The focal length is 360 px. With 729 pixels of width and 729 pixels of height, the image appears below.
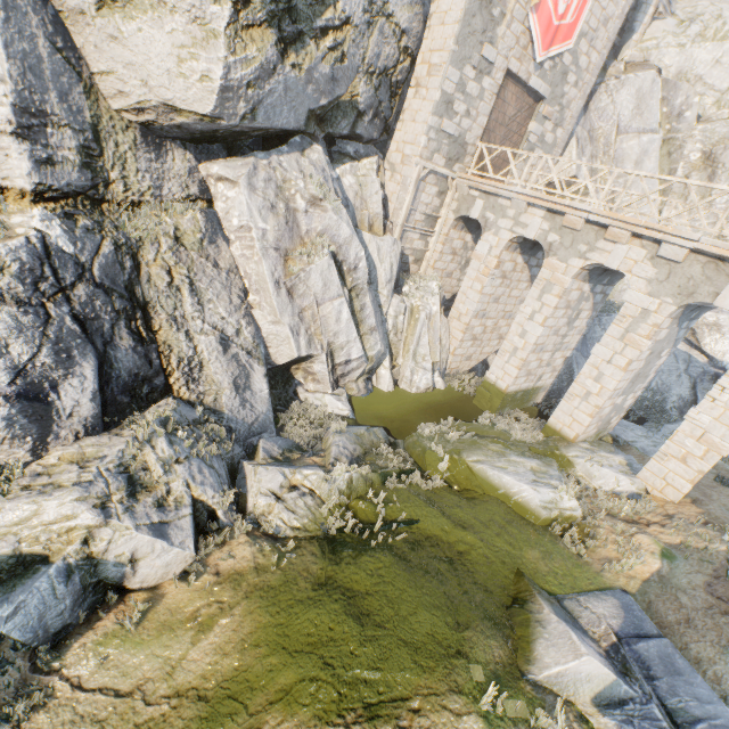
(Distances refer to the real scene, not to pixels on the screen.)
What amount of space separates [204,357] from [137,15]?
26.4 ft

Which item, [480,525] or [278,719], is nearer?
[278,719]

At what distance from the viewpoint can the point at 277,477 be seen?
865 cm

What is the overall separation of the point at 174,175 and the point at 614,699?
1453 cm

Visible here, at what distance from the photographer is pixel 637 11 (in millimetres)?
20188

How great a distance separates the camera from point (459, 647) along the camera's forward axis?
19.3 ft

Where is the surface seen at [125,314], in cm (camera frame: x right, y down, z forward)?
(-554, -115, 847)

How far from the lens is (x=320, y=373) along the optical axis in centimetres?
1271

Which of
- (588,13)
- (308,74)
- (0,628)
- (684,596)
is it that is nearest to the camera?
(0,628)

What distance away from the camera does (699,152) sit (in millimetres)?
21625

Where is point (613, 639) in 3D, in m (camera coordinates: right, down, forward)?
(4.56, 5.04, 6.68)

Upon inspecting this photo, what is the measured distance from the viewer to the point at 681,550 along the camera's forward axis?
348 inches

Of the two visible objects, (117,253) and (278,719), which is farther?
(117,253)

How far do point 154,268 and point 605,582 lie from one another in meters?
12.8

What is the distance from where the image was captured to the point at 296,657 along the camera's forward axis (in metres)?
5.63

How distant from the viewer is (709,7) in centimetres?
2231

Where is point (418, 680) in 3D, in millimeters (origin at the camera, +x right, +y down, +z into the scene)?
(809, 4729, 5453)

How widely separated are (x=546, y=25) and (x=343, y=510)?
1880cm

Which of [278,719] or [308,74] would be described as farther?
[308,74]

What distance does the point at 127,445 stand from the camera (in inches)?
282

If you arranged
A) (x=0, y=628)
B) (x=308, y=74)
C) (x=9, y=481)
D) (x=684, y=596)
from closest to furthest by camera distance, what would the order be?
(x=0, y=628)
(x=9, y=481)
(x=684, y=596)
(x=308, y=74)

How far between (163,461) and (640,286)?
13553 millimetres

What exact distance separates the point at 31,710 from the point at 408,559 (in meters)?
6.00
